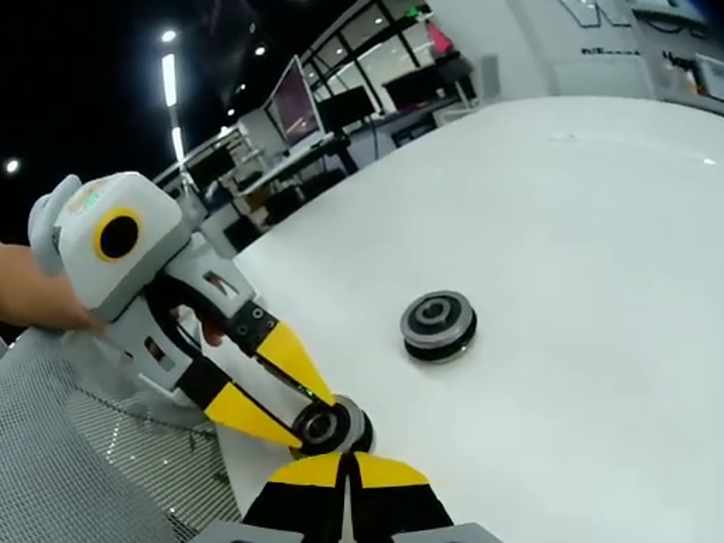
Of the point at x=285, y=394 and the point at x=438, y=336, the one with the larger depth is the point at x=285, y=394.
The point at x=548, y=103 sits 64.0cm from the camera.
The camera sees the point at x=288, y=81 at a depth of 69.6cm.
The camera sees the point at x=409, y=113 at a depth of 199.7cm.
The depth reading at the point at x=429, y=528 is 4.9cm.
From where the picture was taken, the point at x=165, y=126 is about 312.1cm away.
